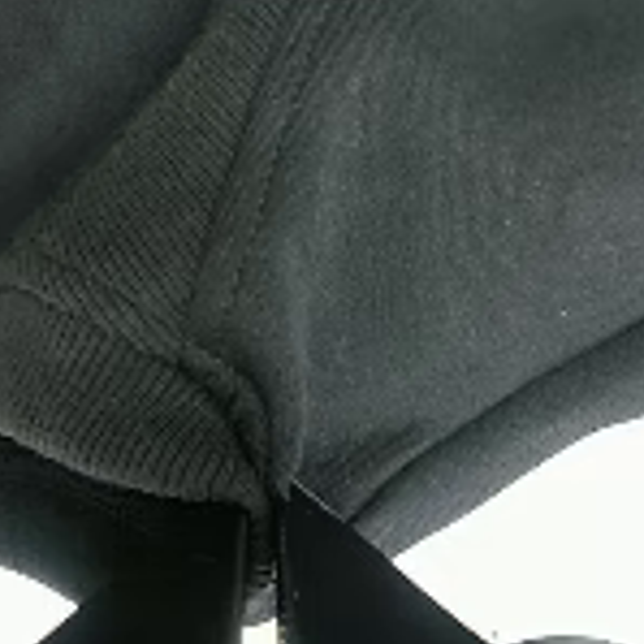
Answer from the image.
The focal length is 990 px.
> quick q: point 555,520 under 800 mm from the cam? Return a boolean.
true
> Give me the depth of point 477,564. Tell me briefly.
Measured from the camera, point 477,564 is 41.2 cm away.
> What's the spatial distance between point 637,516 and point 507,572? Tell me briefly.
distance from point 637,516 to point 507,572 is roughly 5.7 cm
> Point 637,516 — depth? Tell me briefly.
Measured from the camera, point 637,516 is 39.9 cm away.
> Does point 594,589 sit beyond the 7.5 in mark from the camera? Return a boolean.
true
